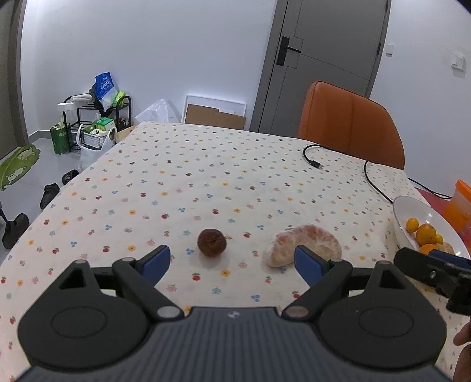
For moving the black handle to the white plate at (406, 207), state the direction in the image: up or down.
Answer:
down
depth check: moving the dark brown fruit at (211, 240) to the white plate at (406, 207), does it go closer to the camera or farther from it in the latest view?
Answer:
farther
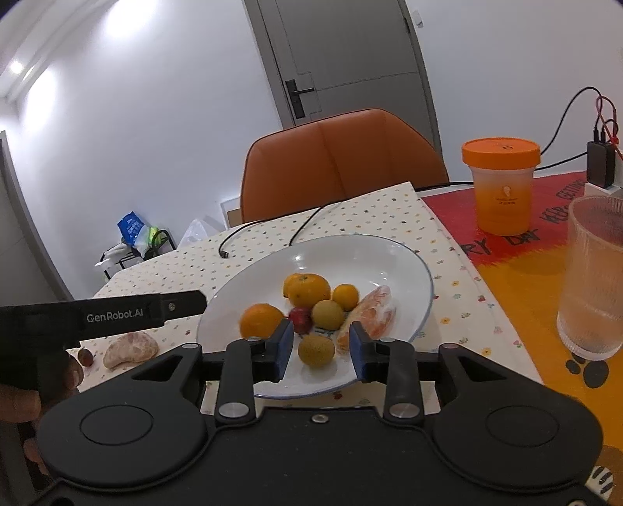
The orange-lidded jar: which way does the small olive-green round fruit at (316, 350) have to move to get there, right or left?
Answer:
right
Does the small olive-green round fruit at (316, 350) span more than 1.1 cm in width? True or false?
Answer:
True.
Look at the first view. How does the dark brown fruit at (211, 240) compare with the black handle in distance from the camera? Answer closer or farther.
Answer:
closer
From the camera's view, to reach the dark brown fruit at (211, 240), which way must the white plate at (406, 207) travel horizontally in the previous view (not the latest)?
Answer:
left
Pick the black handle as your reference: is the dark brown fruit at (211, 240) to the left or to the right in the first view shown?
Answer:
left
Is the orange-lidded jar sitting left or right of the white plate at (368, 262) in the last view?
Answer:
right
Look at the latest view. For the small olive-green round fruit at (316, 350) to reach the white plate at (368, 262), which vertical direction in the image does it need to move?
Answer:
up
